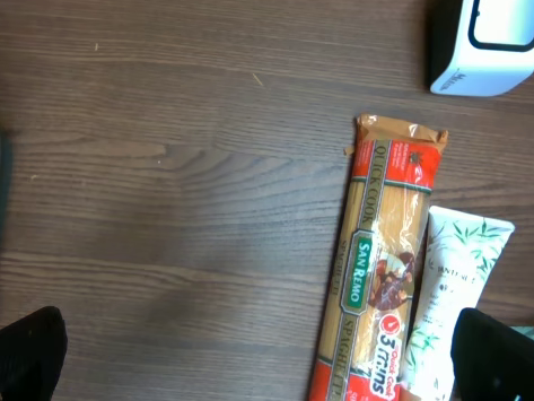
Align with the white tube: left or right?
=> right
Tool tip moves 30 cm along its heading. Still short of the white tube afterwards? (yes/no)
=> No
